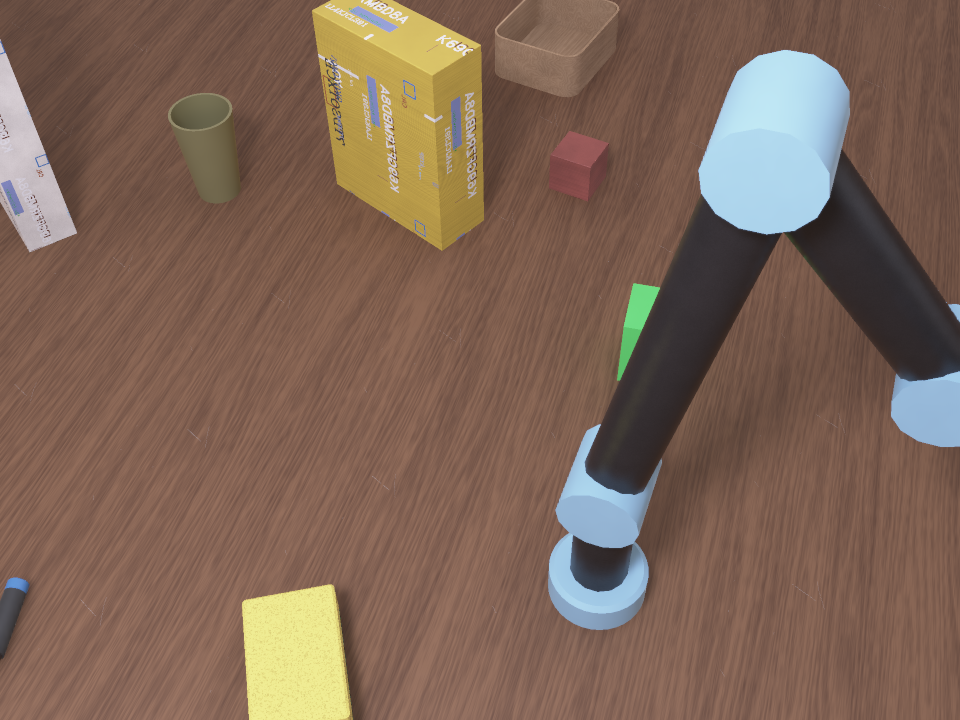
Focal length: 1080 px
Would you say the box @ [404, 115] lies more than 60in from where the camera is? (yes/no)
no
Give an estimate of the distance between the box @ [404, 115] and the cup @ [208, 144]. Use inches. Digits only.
9.0
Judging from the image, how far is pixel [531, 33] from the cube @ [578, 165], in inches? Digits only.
13.0
